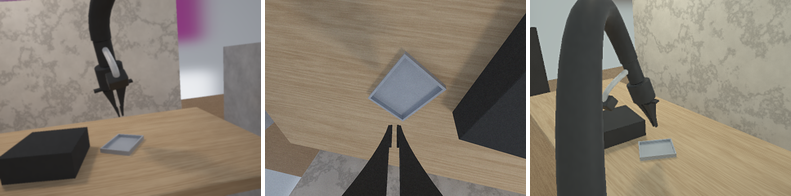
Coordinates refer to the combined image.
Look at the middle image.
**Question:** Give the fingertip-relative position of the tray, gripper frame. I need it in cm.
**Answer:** right: 2.0, up: 2.4, forward: 8.1

